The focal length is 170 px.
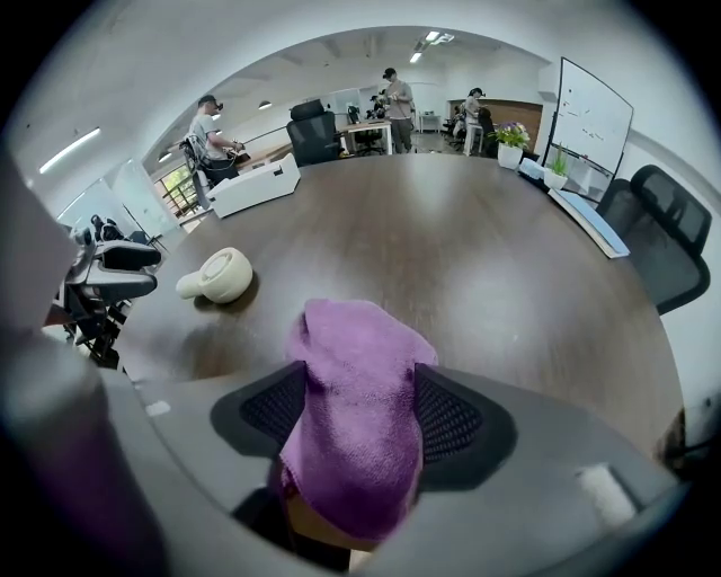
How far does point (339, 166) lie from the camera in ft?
1.619

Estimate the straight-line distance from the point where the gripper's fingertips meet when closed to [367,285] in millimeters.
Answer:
88

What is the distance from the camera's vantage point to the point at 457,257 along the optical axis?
183 millimetres

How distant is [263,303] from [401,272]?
16.3 cm

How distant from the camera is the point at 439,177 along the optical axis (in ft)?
1.113

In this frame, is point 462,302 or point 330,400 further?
point 462,302

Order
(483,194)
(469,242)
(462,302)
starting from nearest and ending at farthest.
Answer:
1. (462,302)
2. (469,242)
3. (483,194)

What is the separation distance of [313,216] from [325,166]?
1.226ft

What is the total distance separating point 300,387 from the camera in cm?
8.6

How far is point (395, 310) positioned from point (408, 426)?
95 millimetres

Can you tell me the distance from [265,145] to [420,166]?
2.942m

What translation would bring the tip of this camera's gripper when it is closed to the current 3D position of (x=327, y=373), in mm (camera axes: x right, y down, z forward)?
(-14, 5, -8)

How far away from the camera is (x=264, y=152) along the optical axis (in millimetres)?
1690

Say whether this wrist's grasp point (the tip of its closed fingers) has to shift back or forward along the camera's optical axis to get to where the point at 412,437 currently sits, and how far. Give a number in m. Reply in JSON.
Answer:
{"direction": "back", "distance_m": 0.027}

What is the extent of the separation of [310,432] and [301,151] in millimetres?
2074

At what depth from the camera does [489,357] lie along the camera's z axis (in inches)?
4.46

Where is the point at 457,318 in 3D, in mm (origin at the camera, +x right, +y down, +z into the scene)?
(88, 33, 139)

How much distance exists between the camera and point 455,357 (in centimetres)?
12.0

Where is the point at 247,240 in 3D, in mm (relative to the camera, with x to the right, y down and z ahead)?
(-215, -79, 285)

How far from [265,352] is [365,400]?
10.9 centimetres

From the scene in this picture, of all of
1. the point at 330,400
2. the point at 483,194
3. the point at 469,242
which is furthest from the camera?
the point at 483,194

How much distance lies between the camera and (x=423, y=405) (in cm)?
7.6

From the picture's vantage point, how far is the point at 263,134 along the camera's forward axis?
1.922m

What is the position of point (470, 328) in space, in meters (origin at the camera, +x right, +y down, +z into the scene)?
(0.097, 0.041, 0.132)

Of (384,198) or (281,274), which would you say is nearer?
(281,274)

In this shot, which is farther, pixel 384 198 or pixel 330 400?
pixel 384 198

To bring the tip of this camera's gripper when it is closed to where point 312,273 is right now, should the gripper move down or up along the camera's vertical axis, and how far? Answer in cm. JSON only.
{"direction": "up", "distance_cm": 6.4}
